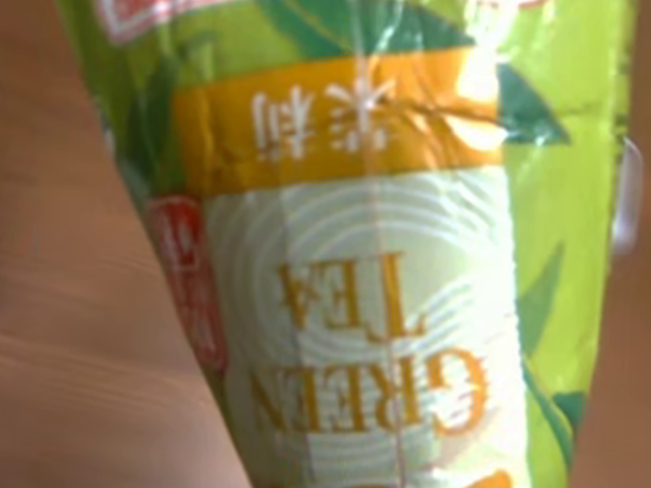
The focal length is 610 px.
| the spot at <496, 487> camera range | 60 millimeters |
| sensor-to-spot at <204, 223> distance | 62 millimeters |
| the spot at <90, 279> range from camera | 507 millimeters |
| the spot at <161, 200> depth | 65 millimeters |
